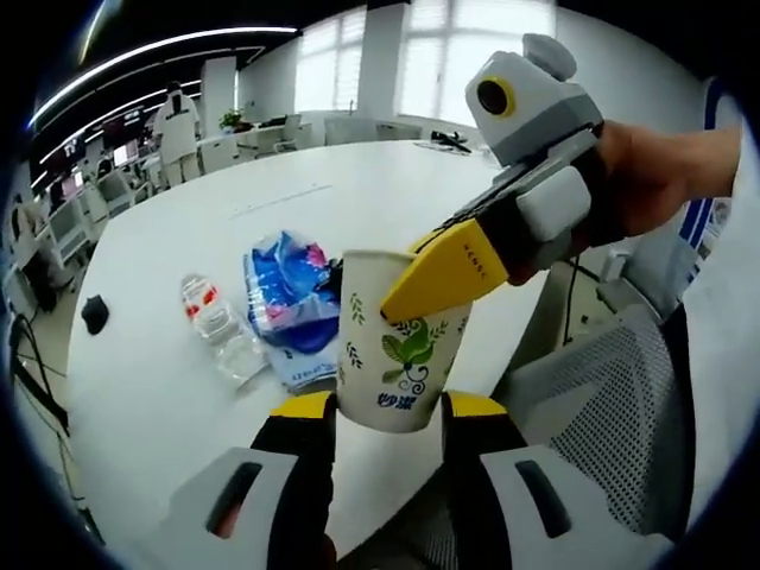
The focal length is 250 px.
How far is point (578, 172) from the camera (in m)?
0.07
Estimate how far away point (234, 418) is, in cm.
17.4
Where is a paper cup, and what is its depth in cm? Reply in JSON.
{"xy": [394, 367], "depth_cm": 10.2}
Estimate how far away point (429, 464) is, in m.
0.17
